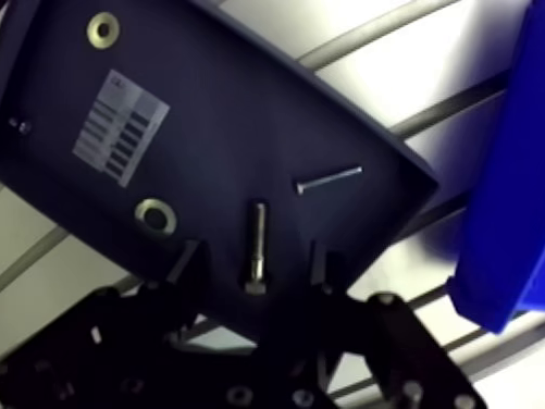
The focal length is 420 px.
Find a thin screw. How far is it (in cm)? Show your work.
Location: (256, 287)
Opposite edges: (255, 294), (256, 202)
Size in pixels = sqrt((256 - 255)^2 + (294 - 202)^2) = 92 px
Actual size: about 4.6 cm
Depth = focal length * actual size / size in pixels = 420 * 4.6 / 92 = 21.0 cm
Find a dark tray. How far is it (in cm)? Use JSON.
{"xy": [260, 131], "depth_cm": 18.6}
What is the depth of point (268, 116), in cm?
18.3
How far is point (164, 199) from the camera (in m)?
0.198
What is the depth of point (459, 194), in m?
0.216
